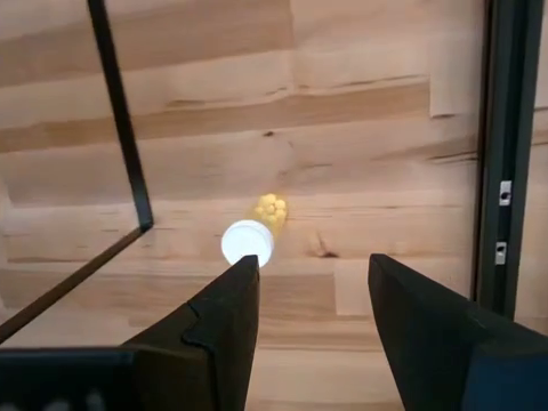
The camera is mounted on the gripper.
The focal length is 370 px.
### Tap the white cap at (252, 238) on its right side, camera view. Does the white cap at (252, 238) end up farther or closer, relative to the black shelf leg at (123, 126)?
closer

### Which way, left or right, should the view swing so the shot moves off the black shelf leg at (123, 126) and onto the white cap at (252, 238)?
right

